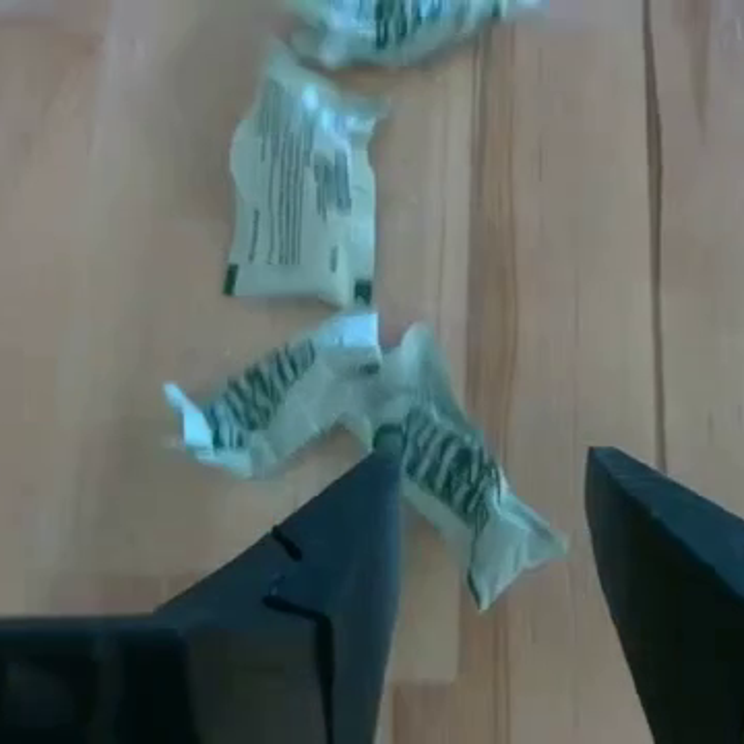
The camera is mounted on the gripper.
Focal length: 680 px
Need to know how long the Truvia sachet at x=300, y=168 is before moving on. Answer in a sentence.
It's 5.3 centimetres long.
From this photo, how wide is the Truvia sachet at x=300, y=168? Tell me briefly.
Looks like 3.0 centimetres.
